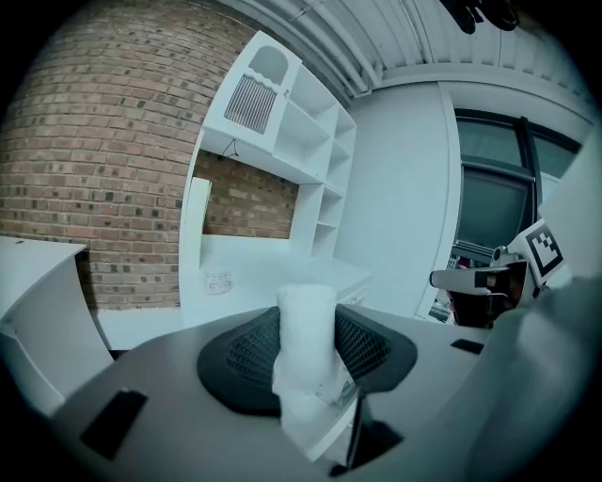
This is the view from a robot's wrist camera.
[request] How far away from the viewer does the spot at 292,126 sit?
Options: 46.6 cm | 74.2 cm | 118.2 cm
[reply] 74.2 cm
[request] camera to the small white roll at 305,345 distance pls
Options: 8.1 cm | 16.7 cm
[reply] 8.1 cm
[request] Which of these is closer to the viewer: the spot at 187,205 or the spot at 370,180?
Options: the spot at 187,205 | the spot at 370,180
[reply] the spot at 187,205
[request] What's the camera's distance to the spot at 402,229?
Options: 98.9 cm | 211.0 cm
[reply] 98.9 cm
